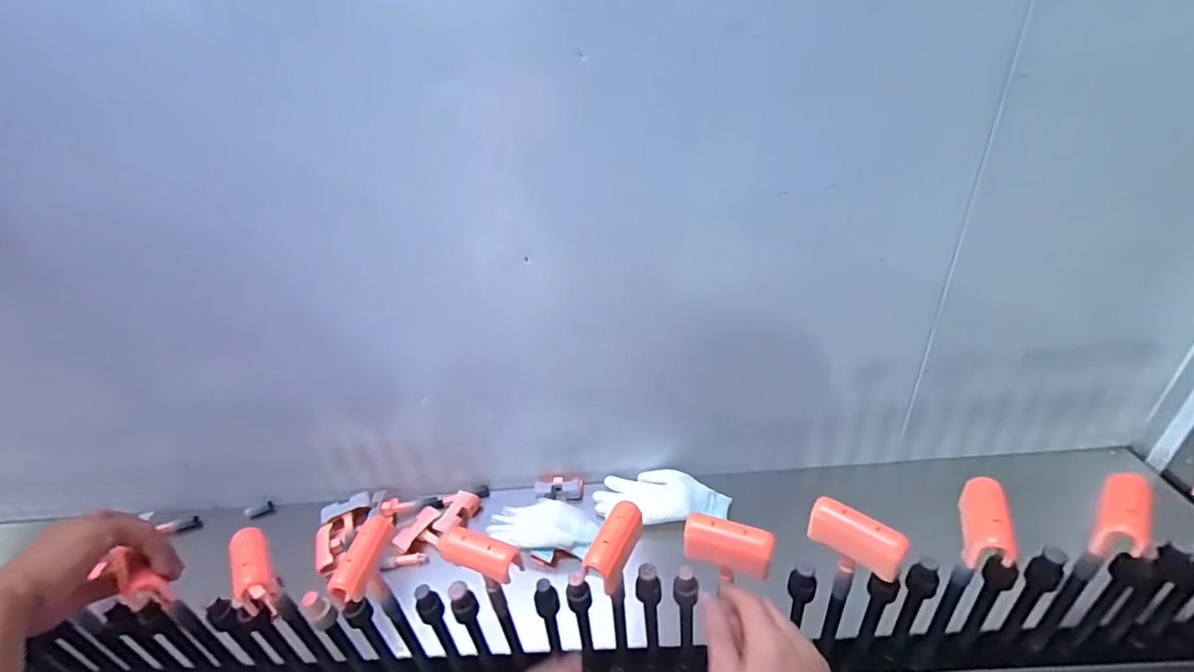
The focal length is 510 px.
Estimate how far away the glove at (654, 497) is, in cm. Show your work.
Edges: (594, 508), (730, 497)
Real size ≈ 21.1 cm
Apparent size = √((730 − 594)² + (508 − 497)²) = 136 px
Depth = focal length × real size ÷ apparent size = 510 × 21.1 ÷ 136 = 79.1 cm
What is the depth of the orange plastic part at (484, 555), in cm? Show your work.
Edges: (441, 534), (520, 568)
Real size ≈ 8.0 cm
Apparent size = √((520 − 441)² + (568 − 534)²) = 86 px
Depth = focal length × real size ÷ apparent size = 510 × 8.0 ÷ 86 = 47.4 cm
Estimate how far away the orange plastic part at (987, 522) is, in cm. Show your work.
Edges: (971, 478), (977, 568)
Real size ≈ 8.1 cm
Apparent size = √((977 − 971)² + (568 − 478)²) = 90 px
Depth = focal length × real size ÷ apparent size = 510 × 8.1 ÷ 90 = 45.9 cm
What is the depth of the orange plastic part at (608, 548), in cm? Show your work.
Edges: (638, 508), (604, 591)
Real size ≈ 8.3 cm
Apparent size = √((638 − 604)² + (591 − 508)²) = 90 px
Depth = focal length × real size ÷ apparent size = 510 × 8.3 ÷ 90 = 47.0 cm
